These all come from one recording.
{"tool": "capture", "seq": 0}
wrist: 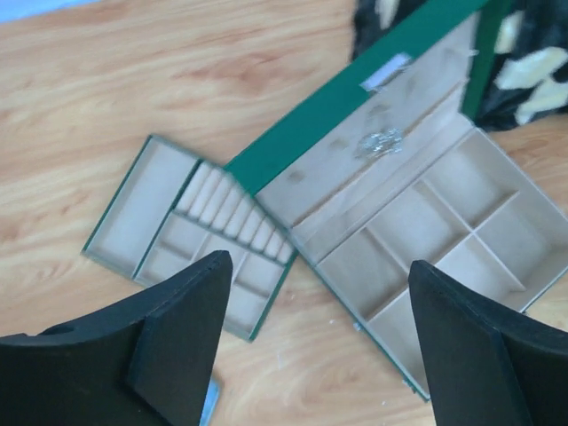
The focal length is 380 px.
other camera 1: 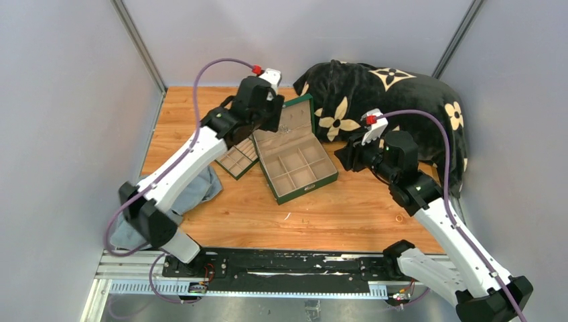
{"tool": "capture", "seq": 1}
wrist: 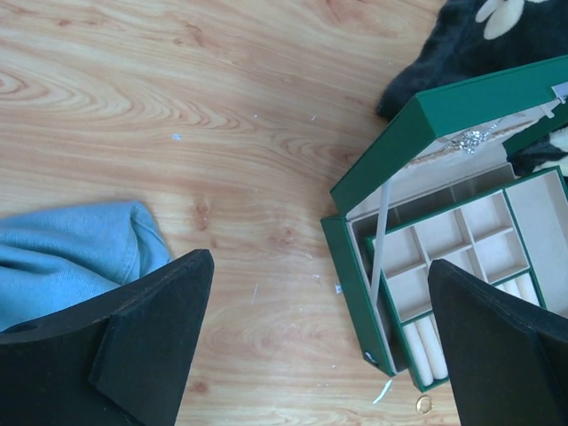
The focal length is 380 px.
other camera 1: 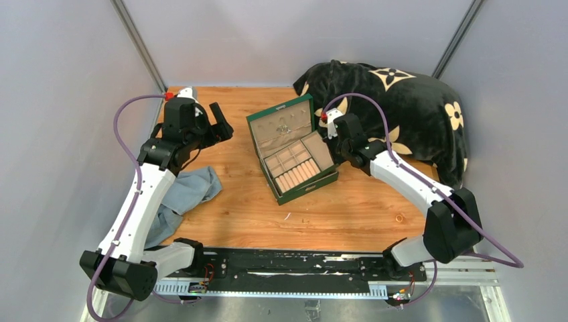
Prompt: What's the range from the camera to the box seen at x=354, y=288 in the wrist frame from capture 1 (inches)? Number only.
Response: 15.4

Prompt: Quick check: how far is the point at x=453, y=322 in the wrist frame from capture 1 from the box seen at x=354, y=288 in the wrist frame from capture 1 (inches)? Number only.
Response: 11.0

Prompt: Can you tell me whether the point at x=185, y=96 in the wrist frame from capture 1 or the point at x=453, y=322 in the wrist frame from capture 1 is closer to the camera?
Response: point at x=453, y=322 in the wrist frame from capture 1

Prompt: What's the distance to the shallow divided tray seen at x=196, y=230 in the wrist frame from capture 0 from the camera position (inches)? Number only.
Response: 18.1

